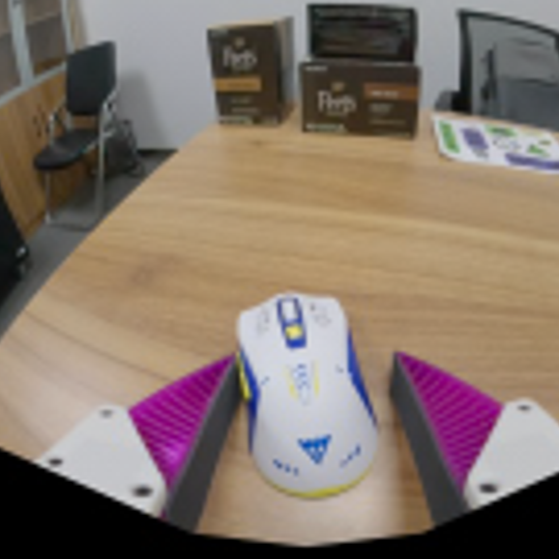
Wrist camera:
d_depth(the surface at (366, 196), the surface at (258, 387)):
16.9 centimeters
lens-to-surface at (440, 151) distance:
38.2 centimeters
est. distance the surface at (221, 349) to the surface at (486, 453):
17.6 centimeters
the surface at (221, 349) depth from viewpoint:
22.8 centimeters
the surface at (486, 453) observed depth:
7.8 centimeters
the surface at (279, 76) camera range:
42.1 centimeters
